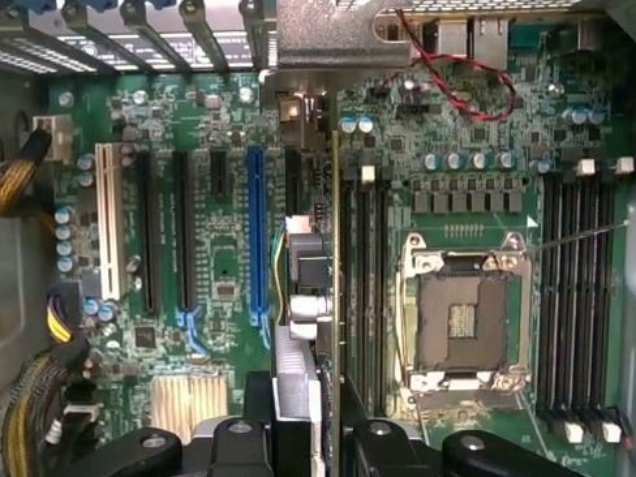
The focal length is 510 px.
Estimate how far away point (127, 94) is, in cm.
28.6
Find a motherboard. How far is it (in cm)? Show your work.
Pixel: (469, 215)
Endpoints: (57, 229), (622, 254)
Size in pixels = √((622 − 57)² + (254 − 229)²) = 566 px
Physical size ≈ 31.8 cm
Depth = focal length × physical size / size in pixels = 510 × 31.8 / 566 = 28.7 cm
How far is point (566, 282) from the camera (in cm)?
28.3
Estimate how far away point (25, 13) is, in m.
0.176
